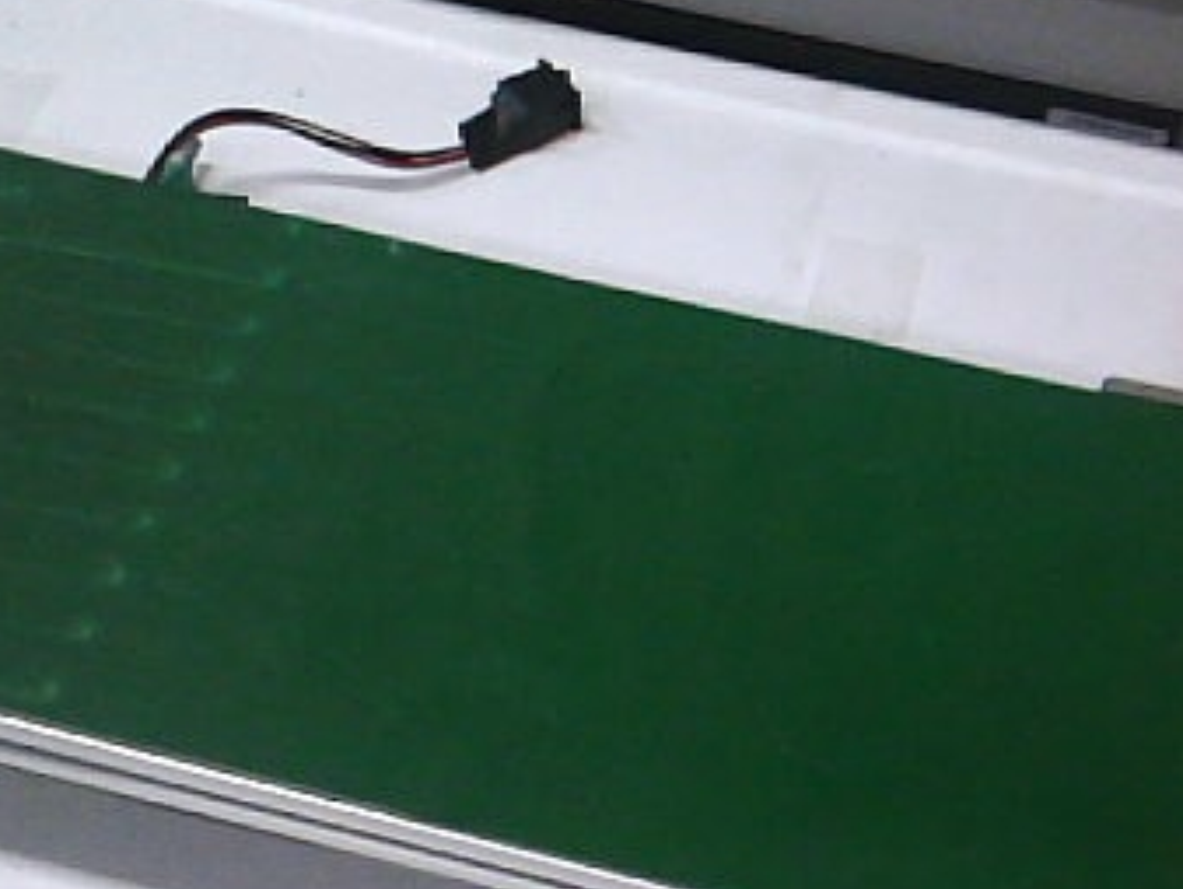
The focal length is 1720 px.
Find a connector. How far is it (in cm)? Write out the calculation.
Location: (530, 113)
Edges: (462, 140), (577, 88)
Span in pixels = √((577 - 462)² + (140 - 88)²) = 126 px
Real span ≈ 4.0 cm
Depth = focal length · real span / span in pixels = 1720 · 4.0 / 126 = 54.6 cm
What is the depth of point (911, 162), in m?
0.545
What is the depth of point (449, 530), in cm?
37.3
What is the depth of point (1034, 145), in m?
0.550
